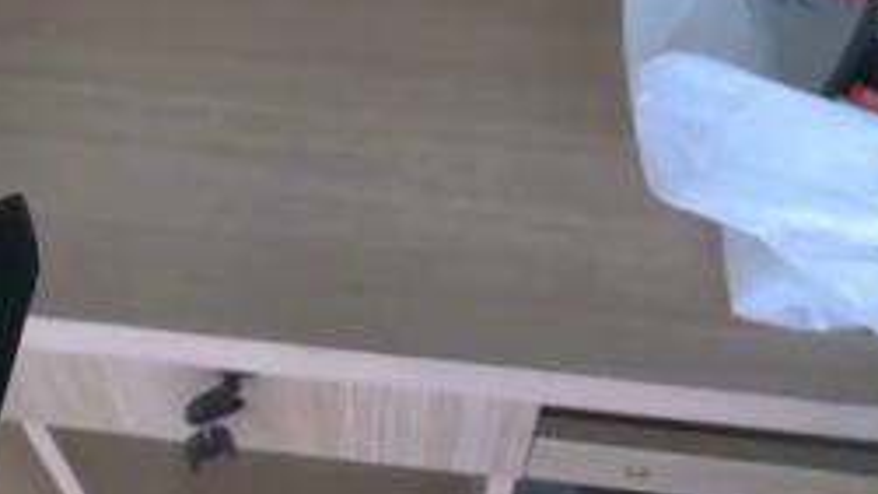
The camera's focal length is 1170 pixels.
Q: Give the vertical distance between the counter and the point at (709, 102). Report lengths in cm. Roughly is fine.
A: 12
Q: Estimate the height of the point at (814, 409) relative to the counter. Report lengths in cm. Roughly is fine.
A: 0
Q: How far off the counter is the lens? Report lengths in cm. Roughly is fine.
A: 43
